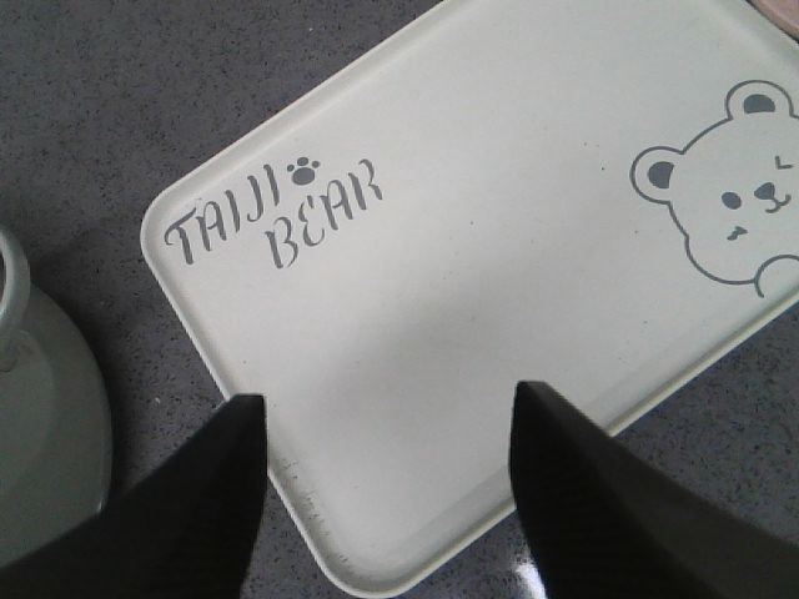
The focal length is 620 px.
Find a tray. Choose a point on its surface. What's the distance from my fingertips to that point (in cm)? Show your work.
Where the fingertips would meet: at (386, 427), depth ≈ 12.0 cm
Tray: at (499, 251), depth ≈ 34.9 cm
Ahead = object depth - fingertip depth = 34.9 - 12.0 = 22.9 cm
Right of the fingertips ≈ 6.4 cm
Down from the fingertips ≈ -4.2 cm
Distance = sqrt(ahead^2 + right^2 + down^2) = sqrt(22.9^2 + 6.4^2 + (-4.2)^2) = 24.1 cm
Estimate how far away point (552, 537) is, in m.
0.098
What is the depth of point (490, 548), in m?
0.309
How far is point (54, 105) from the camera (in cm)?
44.4
